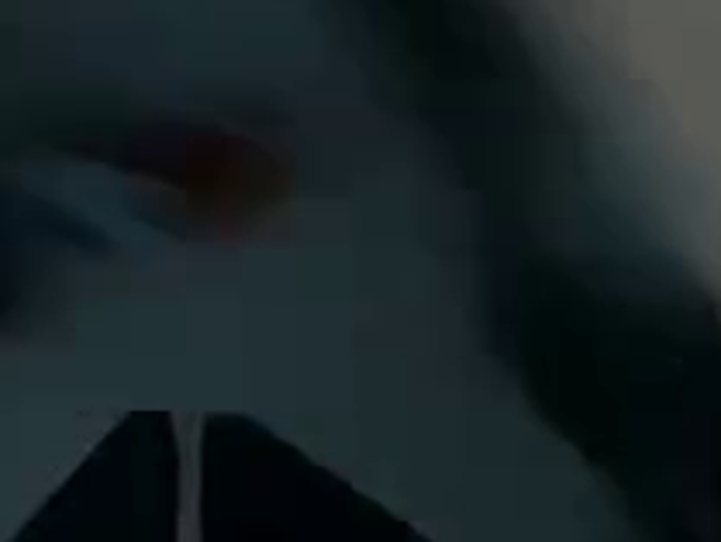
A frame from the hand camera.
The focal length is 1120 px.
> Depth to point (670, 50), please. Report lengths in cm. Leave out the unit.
15.9
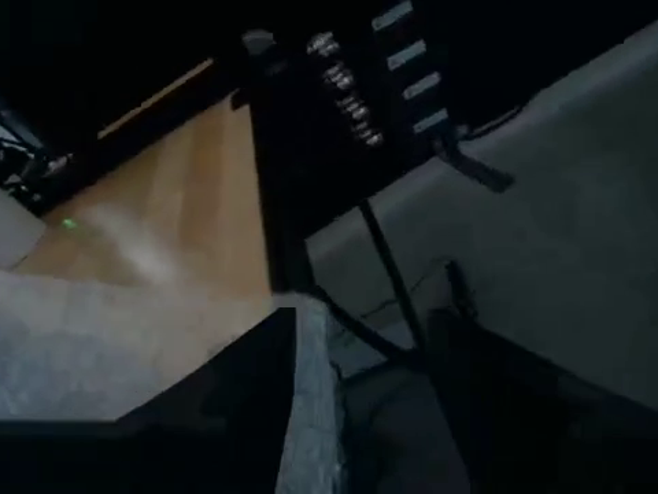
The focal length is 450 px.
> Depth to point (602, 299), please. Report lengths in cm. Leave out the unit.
86.0
